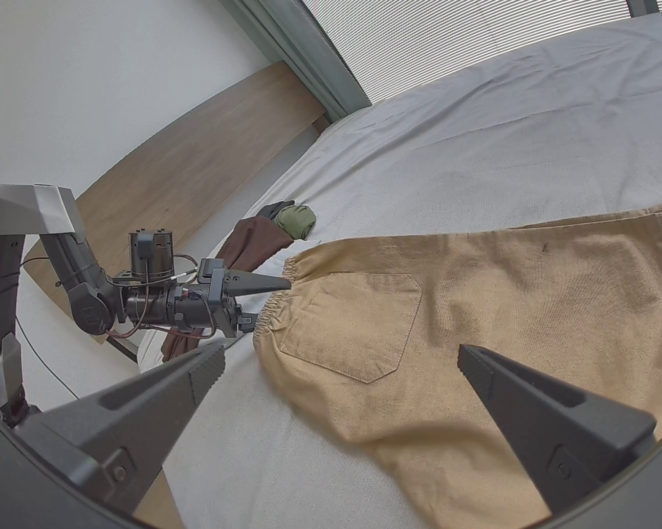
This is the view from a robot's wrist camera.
[INFO] Euclidean distance point (256, 112) to point (218, 354) (cm): 123.6
[INFO] Euclidean distance point (456, 34) to point (221, 222) (cm): 127.4
[INFO] Euclidean distance point (270, 65) to point (242, 257) (cm): 113.7
[INFO] point (456, 34) depth estimate (cm): 71.2
[INFO] closest to lens, point (242, 257) or point (270, 65): point (242, 257)
[INFO] lens-to-point (221, 222) distance (cm): 97.3
